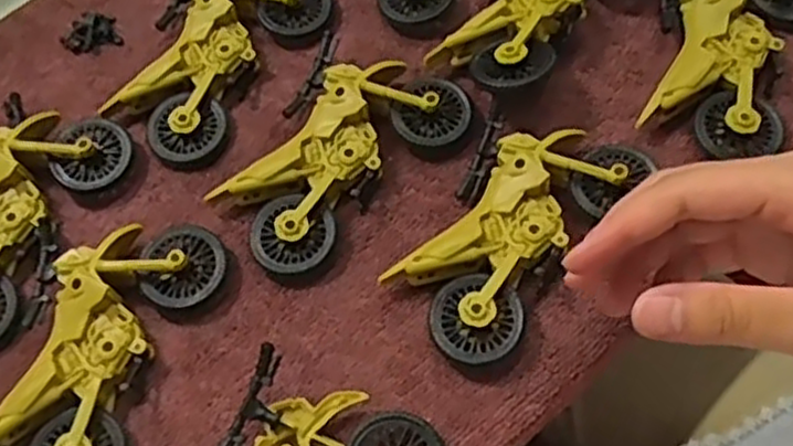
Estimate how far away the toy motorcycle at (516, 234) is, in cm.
33.2
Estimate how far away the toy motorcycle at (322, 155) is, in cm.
35.2
